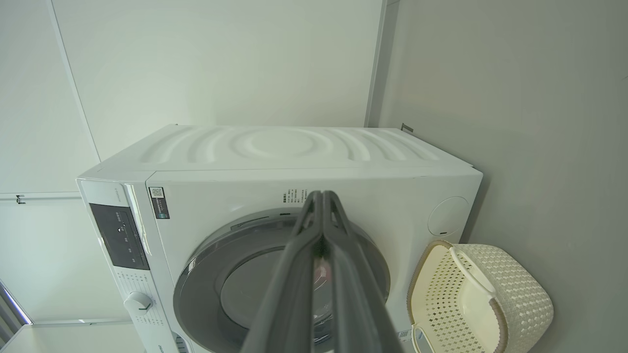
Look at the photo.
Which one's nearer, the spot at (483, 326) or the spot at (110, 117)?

the spot at (483, 326)

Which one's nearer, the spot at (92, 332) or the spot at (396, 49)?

the spot at (396, 49)

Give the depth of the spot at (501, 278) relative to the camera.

418 millimeters

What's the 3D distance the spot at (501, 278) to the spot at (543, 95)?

337 millimeters

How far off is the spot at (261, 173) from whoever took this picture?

461 millimeters

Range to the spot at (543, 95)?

412 millimeters

